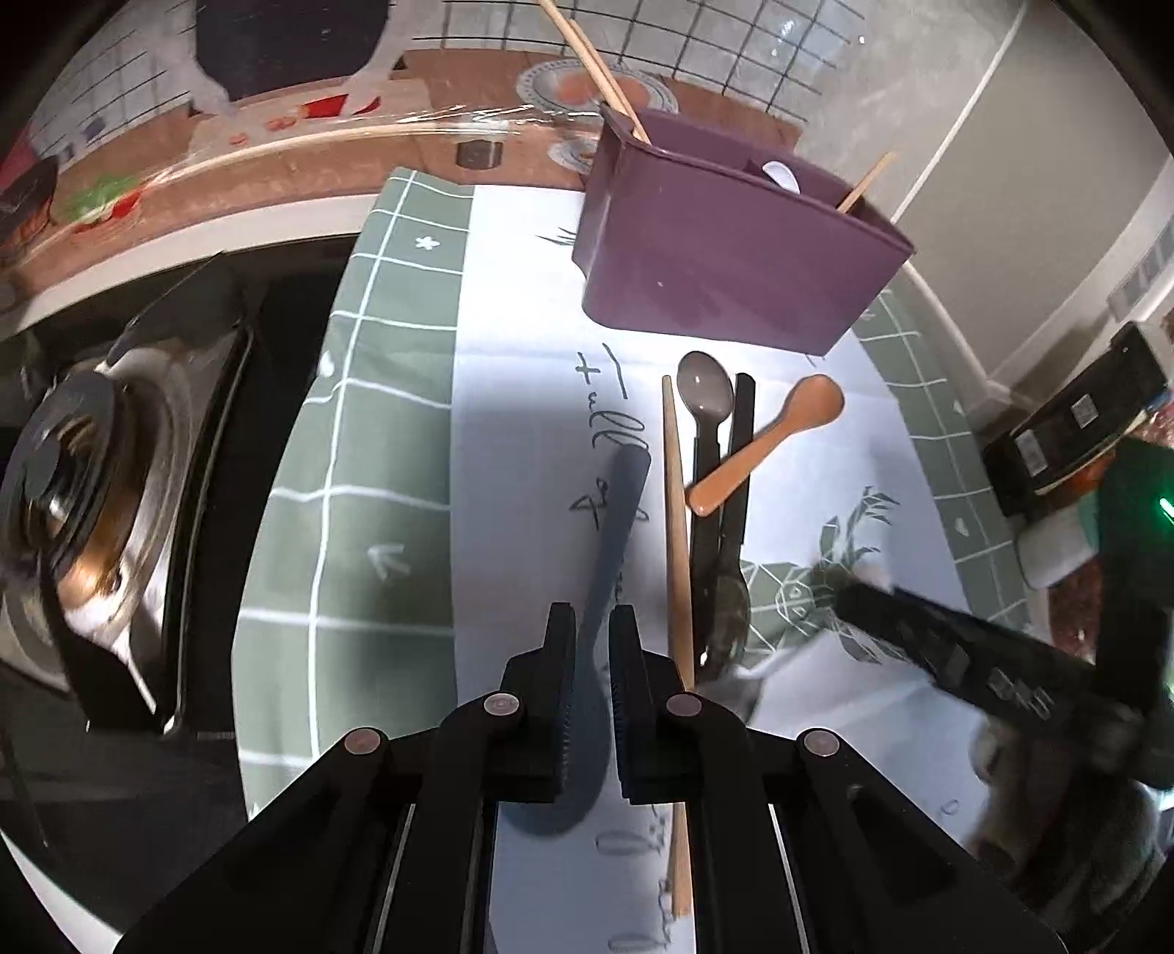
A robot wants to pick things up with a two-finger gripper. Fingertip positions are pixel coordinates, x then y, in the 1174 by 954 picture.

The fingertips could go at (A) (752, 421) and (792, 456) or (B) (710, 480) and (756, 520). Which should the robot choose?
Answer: A

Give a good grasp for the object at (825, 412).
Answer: [[752, 415], [795, 460]]

